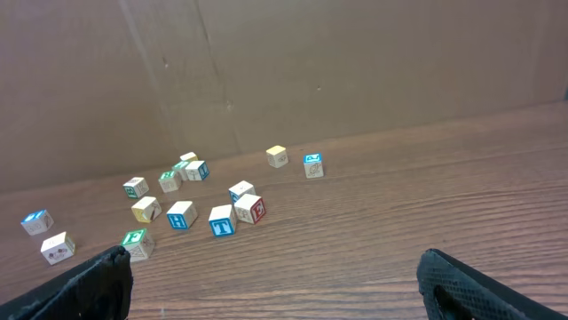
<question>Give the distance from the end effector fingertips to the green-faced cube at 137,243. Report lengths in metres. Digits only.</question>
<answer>0.356</answer>
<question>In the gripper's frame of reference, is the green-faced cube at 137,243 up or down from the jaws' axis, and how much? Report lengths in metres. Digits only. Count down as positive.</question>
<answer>0.191</answer>
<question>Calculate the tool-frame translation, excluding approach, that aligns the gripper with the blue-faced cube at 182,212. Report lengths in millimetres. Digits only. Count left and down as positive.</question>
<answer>149, 179</answer>
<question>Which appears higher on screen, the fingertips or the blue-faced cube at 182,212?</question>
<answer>the blue-faced cube at 182,212</answer>
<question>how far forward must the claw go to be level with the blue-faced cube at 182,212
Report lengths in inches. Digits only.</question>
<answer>11.1</answer>
